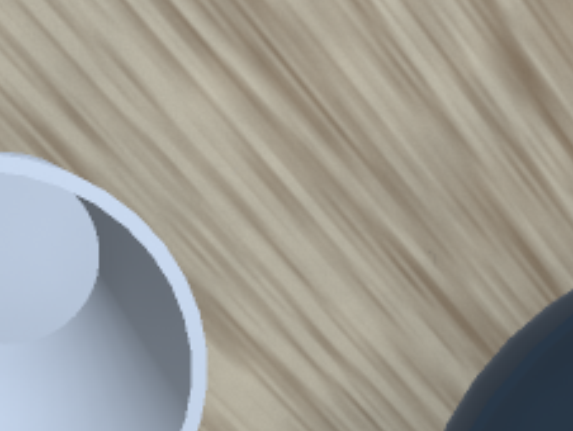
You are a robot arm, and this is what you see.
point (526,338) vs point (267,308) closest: point (526,338)
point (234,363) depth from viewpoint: 25.8cm
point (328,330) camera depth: 26.4cm
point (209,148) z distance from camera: 24.2cm
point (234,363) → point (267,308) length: 2.0cm
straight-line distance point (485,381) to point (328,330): 5.6cm
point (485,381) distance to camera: 22.4cm
